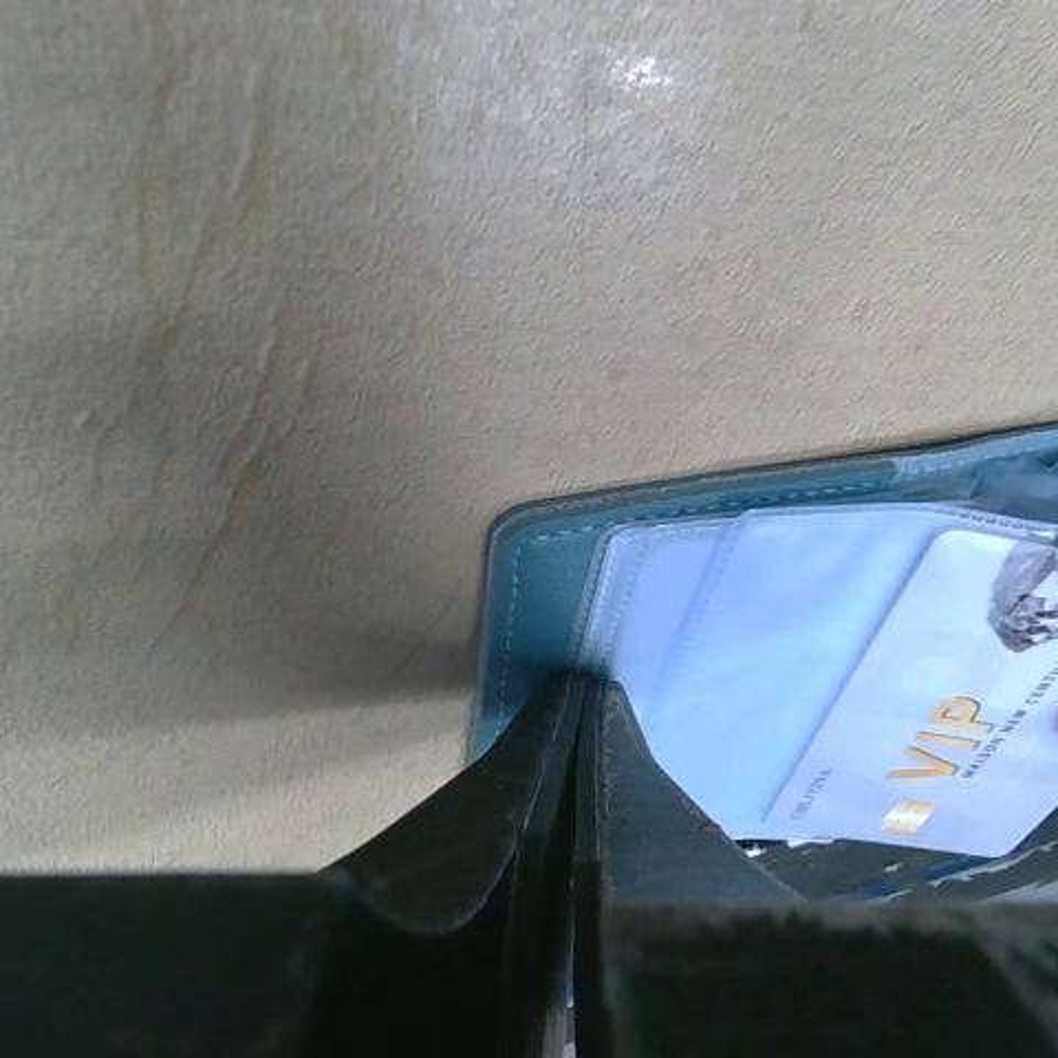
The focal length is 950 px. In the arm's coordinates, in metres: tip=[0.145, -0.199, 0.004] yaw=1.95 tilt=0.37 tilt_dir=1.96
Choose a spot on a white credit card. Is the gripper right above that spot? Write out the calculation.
White credit card: pixel (1028, 627)
Spot straight below the gripper: (572, 673)
Gap right in the picture: about 0.071 m
Gap up in the picture: about 0.004 m
Picture right, in the arm's axes = (cos(yaw), sin(yaw)) = (cos(1.95), sin(1.95)) = (-0.370, 0.929)
Picture up, in the arm's axes = (-sin(yaw), cos(yaw)) = (-0.929, -0.370)
Move = gap right * picture right + gap up * picture up = 0.071 * (-0.370, 0.929) + 0.004 * (-0.929, -0.370) = (-0.030, 0.064) m
New position = tip + move = (0.145, -0.199) + (-0.030, 0.064) = (0.115, -0.135) m
Distance to move = sqrt((-0.030)^2 + 0.064^2) = 0.071 m
Lined up (within 0.02 m)? 0.071 >= 0.02, so no
